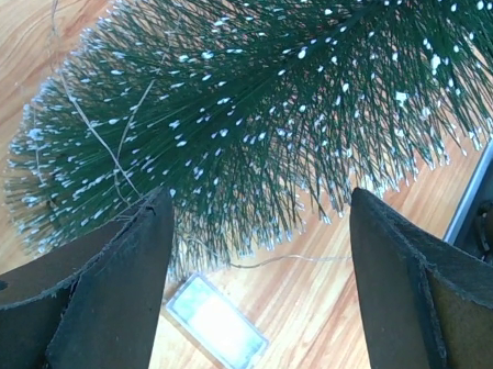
Q: Is the tree at pixel (x=354, y=22) left or right of the robot hand?
A. left B. right
A: B
Q: Does the TCP fall short of the tree at pixel (x=354, y=22) after 1 centimeter along its heading?
A. Yes B. No
A: A
